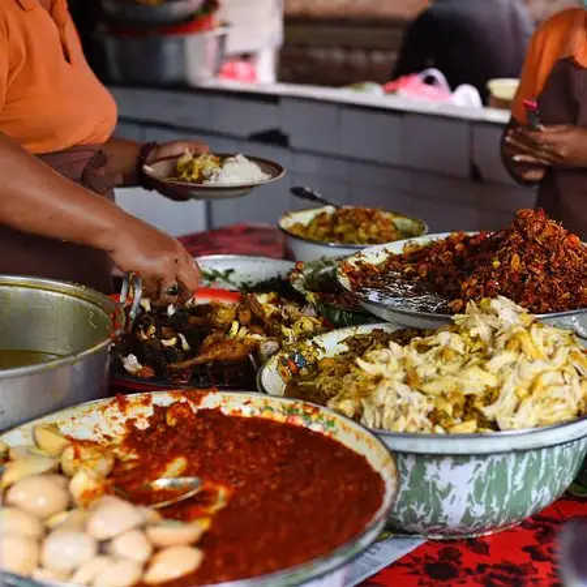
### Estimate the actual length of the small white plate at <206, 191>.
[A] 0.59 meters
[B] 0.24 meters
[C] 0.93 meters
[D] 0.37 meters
[B]

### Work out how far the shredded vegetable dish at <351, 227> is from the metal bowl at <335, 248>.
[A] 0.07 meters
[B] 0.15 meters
[B]

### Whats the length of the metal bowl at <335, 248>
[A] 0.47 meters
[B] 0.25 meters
[B]

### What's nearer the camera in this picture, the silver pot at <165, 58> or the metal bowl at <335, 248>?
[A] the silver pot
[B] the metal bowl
[B]

